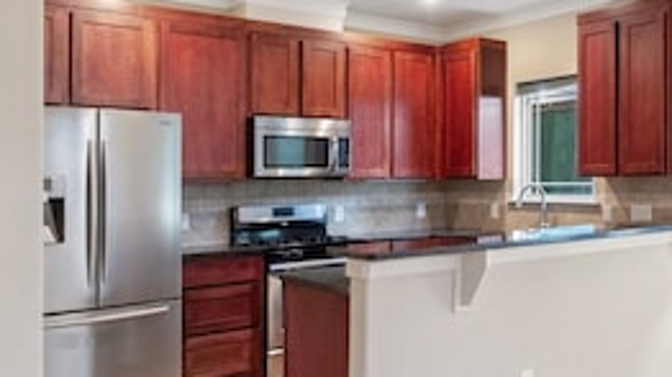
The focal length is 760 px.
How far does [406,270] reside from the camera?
10.1 feet

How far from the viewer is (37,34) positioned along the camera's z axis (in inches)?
116

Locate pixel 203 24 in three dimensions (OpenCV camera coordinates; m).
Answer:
(-0.82, -1.09, 5.27)

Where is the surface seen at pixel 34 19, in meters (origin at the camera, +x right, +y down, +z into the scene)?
(-1.01, -0.60, 2.93)

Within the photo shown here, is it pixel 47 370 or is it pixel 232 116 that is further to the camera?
pixel 232 116

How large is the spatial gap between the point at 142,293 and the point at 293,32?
212cm

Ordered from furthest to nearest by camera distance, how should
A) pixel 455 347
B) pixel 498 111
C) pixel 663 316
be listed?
pixel 498 111
pixel 663 316
pixel 455 347

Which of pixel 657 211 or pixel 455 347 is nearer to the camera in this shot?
pixel 455 347

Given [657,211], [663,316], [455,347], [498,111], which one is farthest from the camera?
[498,111]

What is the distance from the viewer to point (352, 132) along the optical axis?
19.5 ft

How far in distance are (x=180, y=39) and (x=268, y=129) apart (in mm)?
814

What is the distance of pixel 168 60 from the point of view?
5150 mm

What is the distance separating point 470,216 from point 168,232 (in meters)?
2.89

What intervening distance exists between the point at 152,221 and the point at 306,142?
1423 mm

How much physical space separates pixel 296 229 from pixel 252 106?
1014 mm

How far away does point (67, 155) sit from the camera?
14.3ft

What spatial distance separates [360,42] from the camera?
5.93 meters

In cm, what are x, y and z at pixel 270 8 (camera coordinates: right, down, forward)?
(-43, -131, 566)

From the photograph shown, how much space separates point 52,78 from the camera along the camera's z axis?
15.7 feet

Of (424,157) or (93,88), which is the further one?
(424,157)

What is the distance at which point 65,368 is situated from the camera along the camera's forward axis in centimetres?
437

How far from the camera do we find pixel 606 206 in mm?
5262

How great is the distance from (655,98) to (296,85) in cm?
255
